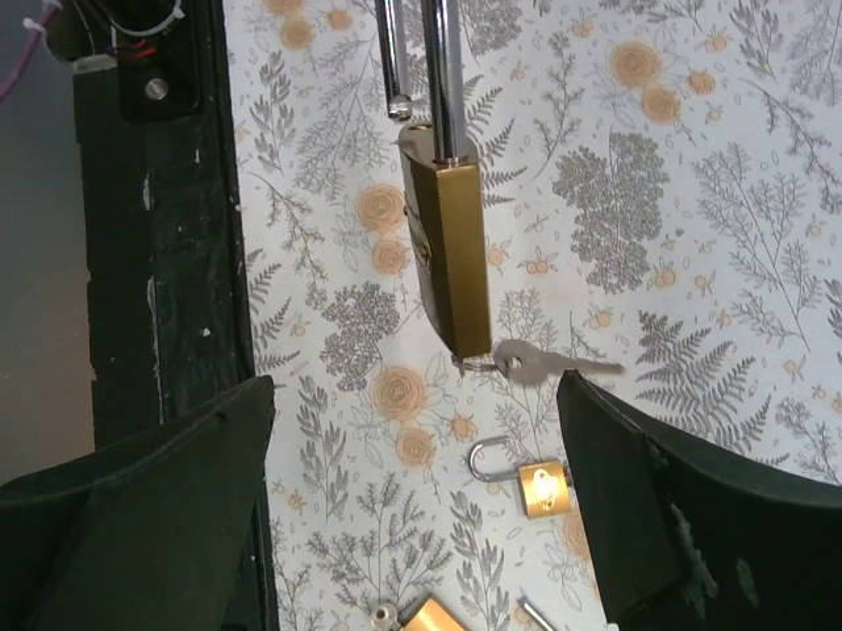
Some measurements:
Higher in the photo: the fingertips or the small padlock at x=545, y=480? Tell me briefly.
In the photo, the fingertips appear higher than the small padlock at x=545, y=480.
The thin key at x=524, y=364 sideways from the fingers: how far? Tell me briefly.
That's 7.7 cm right.
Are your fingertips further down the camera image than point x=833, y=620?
No.
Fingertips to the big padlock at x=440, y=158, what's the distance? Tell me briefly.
6.9 cm, roughly.
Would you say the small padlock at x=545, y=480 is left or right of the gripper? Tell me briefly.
The small padlock at x=545, y=480? right.
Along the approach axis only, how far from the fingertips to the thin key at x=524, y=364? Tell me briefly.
Looks like 14.2 cm.
